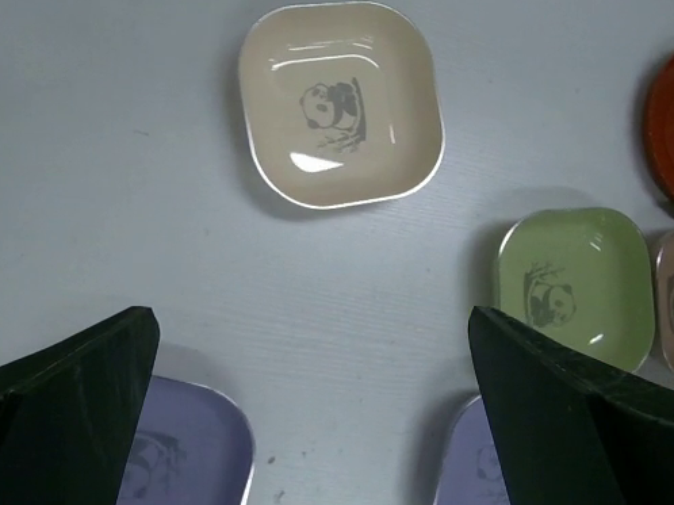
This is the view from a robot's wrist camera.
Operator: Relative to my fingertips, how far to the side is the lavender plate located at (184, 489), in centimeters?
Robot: I need to move sideways to line up with the lavender plate located at (184, 489), and the move is 9.7 cm to the left.
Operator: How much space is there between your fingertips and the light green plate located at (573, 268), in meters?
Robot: The gap between the jaw tips and the light green plate located at (573, 268) is about 0.368 m.
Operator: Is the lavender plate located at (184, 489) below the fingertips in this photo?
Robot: Yes.
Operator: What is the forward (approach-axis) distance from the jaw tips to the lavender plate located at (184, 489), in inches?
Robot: In the pointing direction, the distance still to close between the jaws and the lavender plate located at (184, 489) is 1.0 in.
